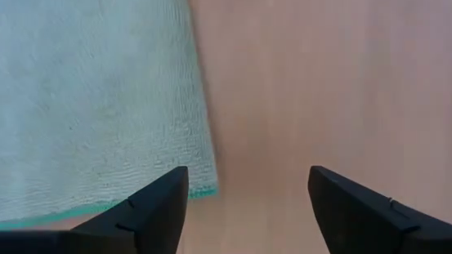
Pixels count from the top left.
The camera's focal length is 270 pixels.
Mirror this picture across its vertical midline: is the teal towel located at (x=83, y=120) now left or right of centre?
right
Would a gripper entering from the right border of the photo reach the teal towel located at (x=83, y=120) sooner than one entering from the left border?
no
